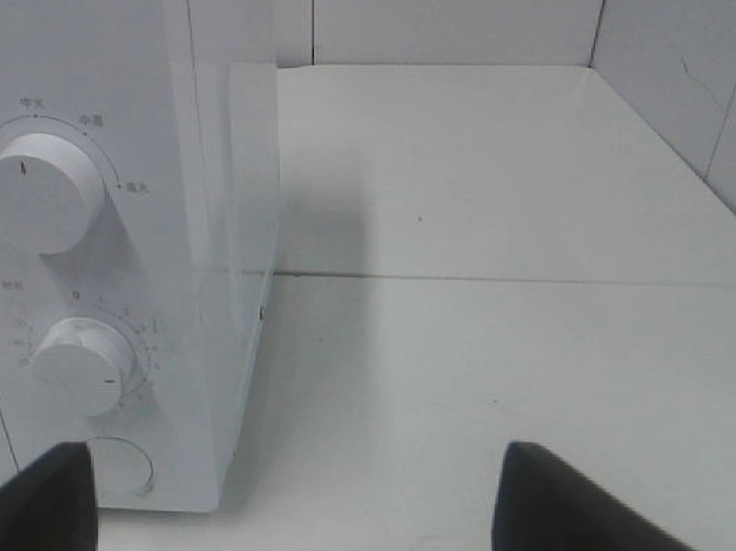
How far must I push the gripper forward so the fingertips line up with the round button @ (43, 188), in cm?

Still 13.1cm.

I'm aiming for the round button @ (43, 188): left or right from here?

For the round button @ (43, 188), it's left.

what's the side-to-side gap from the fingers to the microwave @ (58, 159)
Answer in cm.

Maybe 7.2cm to the left.

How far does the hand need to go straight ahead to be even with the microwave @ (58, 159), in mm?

Approximately 133mm.

